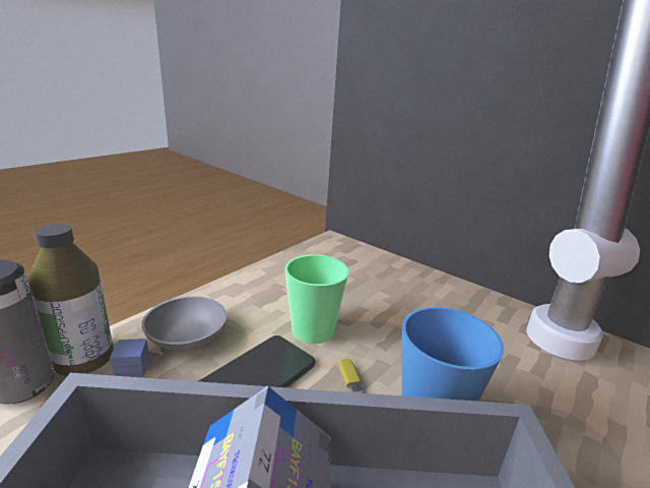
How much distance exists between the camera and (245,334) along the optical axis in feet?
1.675

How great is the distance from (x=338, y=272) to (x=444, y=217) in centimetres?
25.0

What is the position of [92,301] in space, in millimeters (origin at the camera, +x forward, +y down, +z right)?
(415, 59, -238)

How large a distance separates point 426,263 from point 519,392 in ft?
0.979

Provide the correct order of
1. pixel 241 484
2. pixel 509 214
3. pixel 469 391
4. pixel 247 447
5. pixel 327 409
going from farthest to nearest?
pixel 509 214 > pixel 469 391 > pixel 327 409 > pixel 247 447 > pixel 241 484

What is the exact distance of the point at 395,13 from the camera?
61.9cm

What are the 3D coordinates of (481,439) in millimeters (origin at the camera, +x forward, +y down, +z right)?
(334, 161, 130)

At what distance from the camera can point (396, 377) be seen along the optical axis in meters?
0.459

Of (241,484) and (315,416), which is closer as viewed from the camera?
(241,484)

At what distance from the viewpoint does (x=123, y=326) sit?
51.0cm

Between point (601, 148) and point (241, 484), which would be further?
point (601, 148)

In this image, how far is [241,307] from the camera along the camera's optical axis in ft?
1.851

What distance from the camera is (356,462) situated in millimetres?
350

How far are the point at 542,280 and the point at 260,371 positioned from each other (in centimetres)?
43.2

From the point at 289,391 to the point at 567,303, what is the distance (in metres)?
0.369

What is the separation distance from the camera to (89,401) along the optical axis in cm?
32.9

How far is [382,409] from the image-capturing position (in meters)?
0.323
